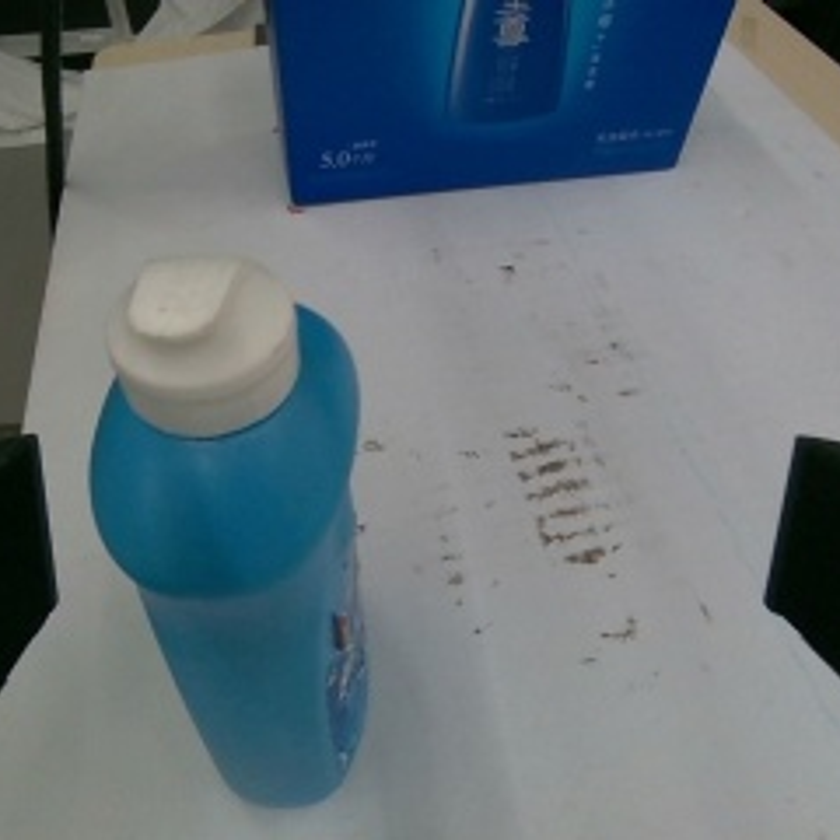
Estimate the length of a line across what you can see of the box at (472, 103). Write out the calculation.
Physical size: about 24.4 cm
Endpoints: (278, 103), (694, 103)
Apparent size = 694 - 278 = 416 px
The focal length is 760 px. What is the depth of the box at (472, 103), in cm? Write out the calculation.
Distance from the camera = focal length * physical size / apparent size = 760 * 24.4 / 416 = 44.6 cm
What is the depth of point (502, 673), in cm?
27.9
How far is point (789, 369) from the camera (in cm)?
36.8
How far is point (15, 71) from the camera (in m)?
1.781
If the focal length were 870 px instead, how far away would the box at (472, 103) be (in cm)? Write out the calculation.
Distance from the camera = focal length * physical size / apparent size = 870 * 24.4 / 416 = 51.0 cm
